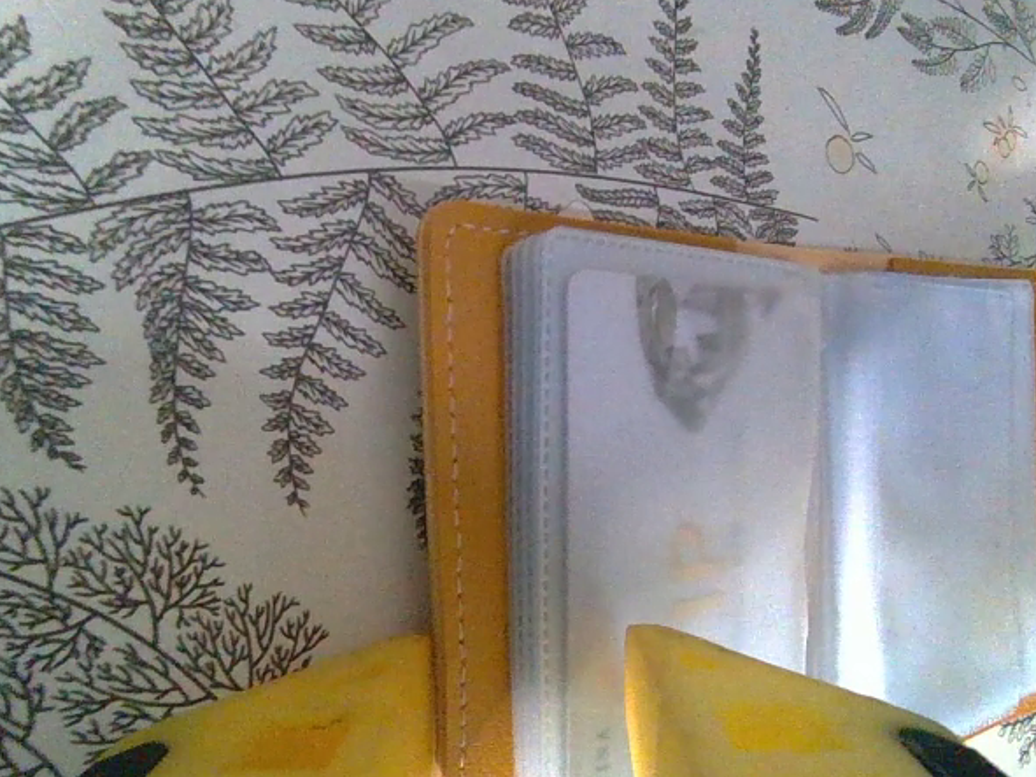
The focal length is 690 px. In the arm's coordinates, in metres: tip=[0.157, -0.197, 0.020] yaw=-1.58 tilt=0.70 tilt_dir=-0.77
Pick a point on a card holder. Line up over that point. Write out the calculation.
Card holder: at (933, 520)
Spot straight below the gripper: (530, 663)
Offset right in the image: about 0.094 m
Offset up in the image: about 0.013 m
Image right, in the arm's axes = (cos(yaw), sin(yaw)) = (cos(-1.58), sin(-1.58)) = (-0.009, -1.000)
Image up, in the arm's axes = (-sin(yaw), cos(yaw)) = (1.000, -0.009)
Move = offset right * image right + offset up * image up = 0.094 * (-0.009, -1.000) + 0.013 * (1.000, -0.009) = (0.012, -0.094) m
Goal = tip + move = (0.157, -0.197) + (0.012, -0.094) = (0.169, -0.291) m
Distance to move = sqrt(0.012^2 + (-0.094)^2) = 0.095 m
Lined up before moving (within 0.02 m)? 0.095 >= 0.02, so no
